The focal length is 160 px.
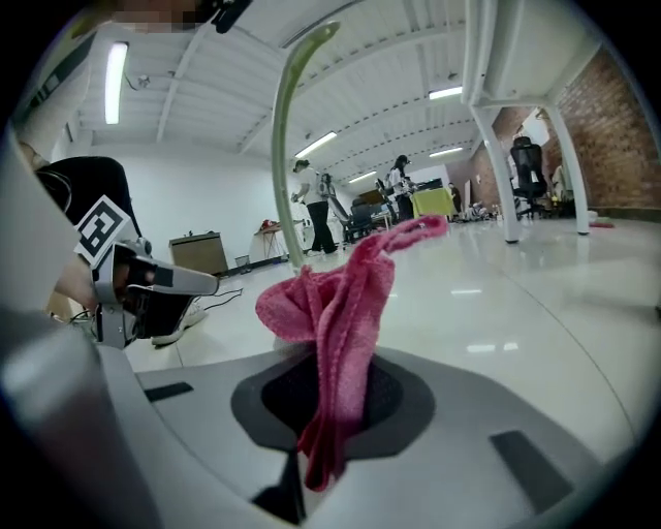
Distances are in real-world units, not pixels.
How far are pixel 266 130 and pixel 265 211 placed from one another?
183.1cm

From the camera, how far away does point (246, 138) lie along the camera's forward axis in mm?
2599

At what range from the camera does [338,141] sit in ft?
11.462

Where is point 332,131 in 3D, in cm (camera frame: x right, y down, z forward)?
(-7.5, -288.0, 275.1)

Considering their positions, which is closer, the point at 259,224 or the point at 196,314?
the point at 196,314

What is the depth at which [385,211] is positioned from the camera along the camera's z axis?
5302mm

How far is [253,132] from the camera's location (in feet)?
8.062

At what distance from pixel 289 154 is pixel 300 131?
953 millimetres

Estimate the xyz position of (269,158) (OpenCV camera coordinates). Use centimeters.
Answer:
(-181.0, -291.7, 357.8)

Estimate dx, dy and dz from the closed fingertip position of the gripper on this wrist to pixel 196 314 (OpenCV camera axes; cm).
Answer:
(-46.6, 11.4, 30.9)

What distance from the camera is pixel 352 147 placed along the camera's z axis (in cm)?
401.9

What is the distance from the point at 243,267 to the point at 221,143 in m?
2.853

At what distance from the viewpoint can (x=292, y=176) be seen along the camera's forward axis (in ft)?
13.992

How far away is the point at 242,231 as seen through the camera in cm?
295.4

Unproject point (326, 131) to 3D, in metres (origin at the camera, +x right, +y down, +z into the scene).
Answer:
(-0.211, -3.282, 3.133)

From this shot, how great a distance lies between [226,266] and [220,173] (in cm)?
205.3

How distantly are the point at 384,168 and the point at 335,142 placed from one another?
9.602 feet

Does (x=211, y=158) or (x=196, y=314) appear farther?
(x=211, y=158)

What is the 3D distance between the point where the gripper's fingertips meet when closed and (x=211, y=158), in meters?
4.069

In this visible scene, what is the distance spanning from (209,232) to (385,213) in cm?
502.4

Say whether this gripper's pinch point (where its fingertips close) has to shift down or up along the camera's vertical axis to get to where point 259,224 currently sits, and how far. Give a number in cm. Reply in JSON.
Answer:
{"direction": "up", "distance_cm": 98.9}

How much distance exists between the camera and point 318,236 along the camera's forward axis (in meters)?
2.353

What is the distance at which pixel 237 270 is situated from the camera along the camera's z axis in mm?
2753
